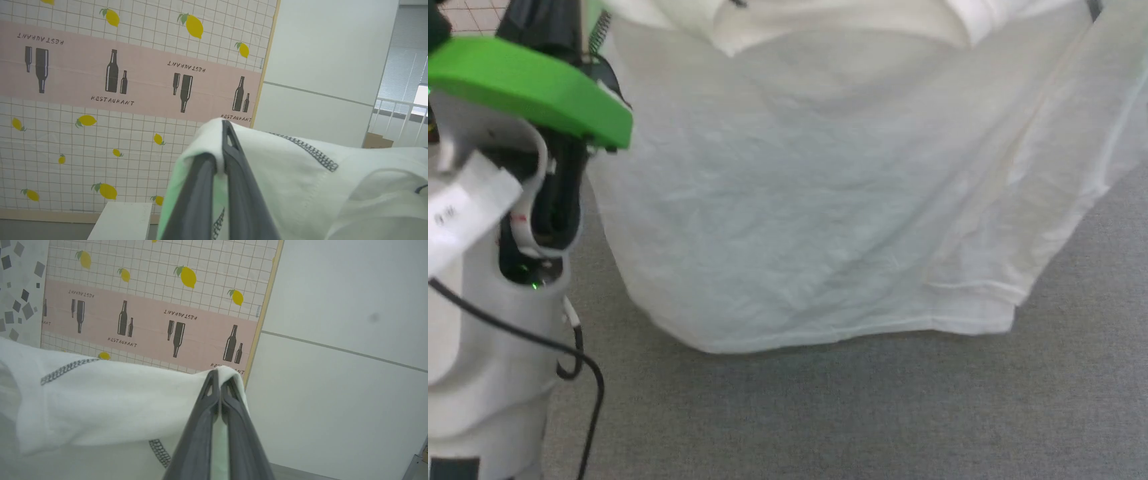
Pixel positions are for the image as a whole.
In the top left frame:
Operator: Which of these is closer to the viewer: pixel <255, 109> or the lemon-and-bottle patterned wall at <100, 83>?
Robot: the lemon-and-bottle patterned wall at <100, 83>
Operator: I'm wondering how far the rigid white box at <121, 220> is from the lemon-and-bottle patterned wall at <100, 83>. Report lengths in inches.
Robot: ~24.5 in
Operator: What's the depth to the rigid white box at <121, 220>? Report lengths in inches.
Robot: ~28.3 in
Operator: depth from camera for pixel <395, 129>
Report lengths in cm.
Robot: ~231.7 cm
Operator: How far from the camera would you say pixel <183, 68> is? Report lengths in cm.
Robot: ~75.1 cm
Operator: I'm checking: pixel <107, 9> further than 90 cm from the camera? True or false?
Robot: false
